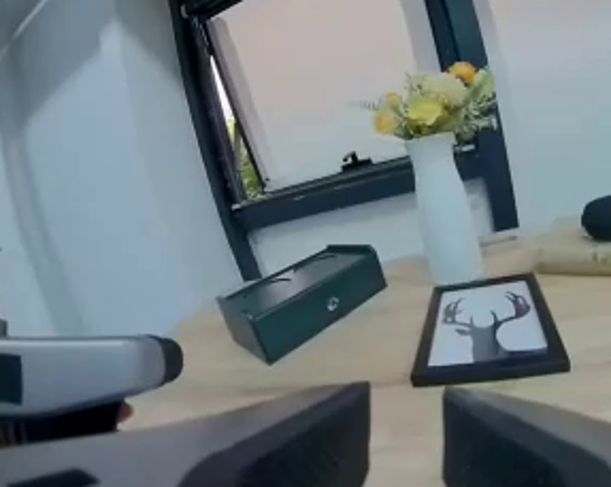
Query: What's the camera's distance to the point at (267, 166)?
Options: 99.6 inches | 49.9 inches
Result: 49.9 inches
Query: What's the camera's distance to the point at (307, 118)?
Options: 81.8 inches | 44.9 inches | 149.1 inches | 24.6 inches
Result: 44.9 inches
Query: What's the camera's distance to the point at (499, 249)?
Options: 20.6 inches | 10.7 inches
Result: 20.6 inches
